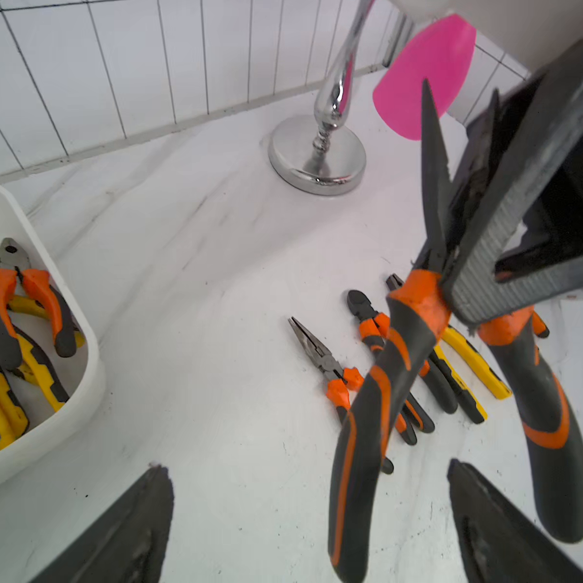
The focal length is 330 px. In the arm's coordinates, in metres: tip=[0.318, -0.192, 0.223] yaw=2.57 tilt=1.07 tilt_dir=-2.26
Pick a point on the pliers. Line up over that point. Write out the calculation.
Pliers: at (14, 270)
Spot straight below the gripper: (249, 509)
Offset right in the picture: about -0.226 m
Offset up in the picture: about 0.171 m
Picture right, in the arm's axes = (cos(yaw), sin(yaw)) = (cos(2.57), sin(2.57)) = (-0.841, 0.541)
Picture up, in the arm's axes = (-sin(yaw), cos(yaw)) = (-0.541, -0.841)
Move = offset right * picture right + offset up * picture up = -0.226 * (-0.841, 0.541) + 0.171 * (-0.541, -0.841) = (0.098, -0.266) m
New position = tip + move = (0.318, -0.192) + (0.098, -0.266) = (0.416, -0.458) m
Length of the move = sqrt(0.098^2 + (-0.266)^2) = 0.283 m
Lined up to begin with (within 0.02 m)? 0.283 >= 0.02, so no
